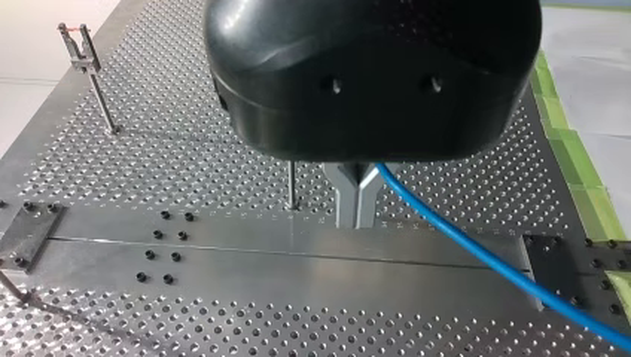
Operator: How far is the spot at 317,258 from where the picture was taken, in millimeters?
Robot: approximately 540 mm
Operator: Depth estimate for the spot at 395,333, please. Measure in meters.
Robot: approximately 0.478 m
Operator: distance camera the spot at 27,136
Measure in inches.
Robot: approximately 26.2 in
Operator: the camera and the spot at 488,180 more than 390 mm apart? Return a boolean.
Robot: true
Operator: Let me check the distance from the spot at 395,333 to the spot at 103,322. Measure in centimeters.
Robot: approximately 30.9 cm
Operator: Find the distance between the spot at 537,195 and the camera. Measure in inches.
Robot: approximately 24.2 in
